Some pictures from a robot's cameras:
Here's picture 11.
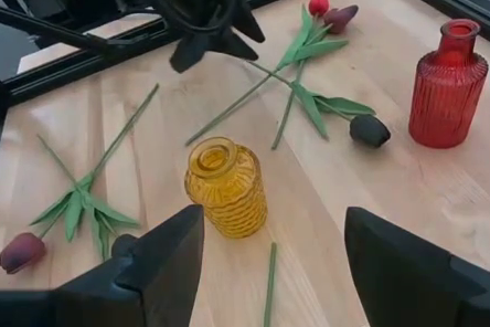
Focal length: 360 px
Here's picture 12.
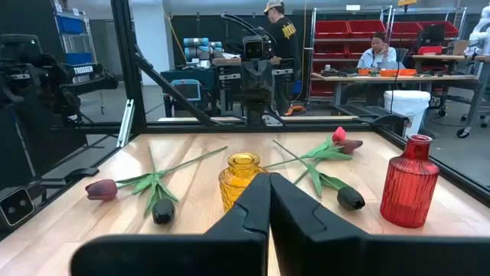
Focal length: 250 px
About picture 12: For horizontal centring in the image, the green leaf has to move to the right.
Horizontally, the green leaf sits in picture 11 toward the left.
